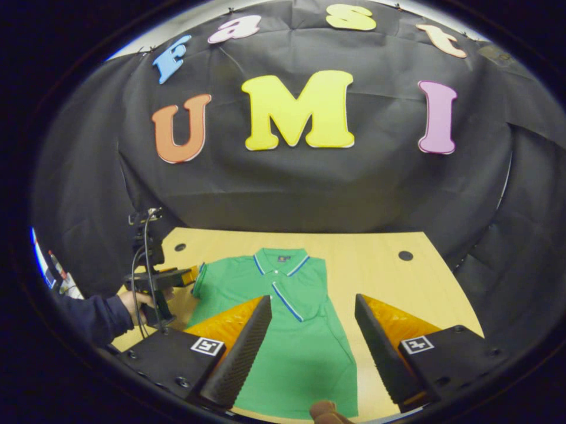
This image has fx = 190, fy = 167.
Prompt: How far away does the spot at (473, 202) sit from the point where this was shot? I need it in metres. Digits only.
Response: 0.476

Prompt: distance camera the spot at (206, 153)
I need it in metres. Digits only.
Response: 0.634

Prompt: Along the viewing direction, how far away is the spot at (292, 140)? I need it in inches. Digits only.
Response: 22.3

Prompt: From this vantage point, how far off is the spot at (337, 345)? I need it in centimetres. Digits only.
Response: 29.2

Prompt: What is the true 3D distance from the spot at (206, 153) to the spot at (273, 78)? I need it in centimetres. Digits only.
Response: 38.4

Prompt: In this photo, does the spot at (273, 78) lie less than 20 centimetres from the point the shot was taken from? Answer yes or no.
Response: no

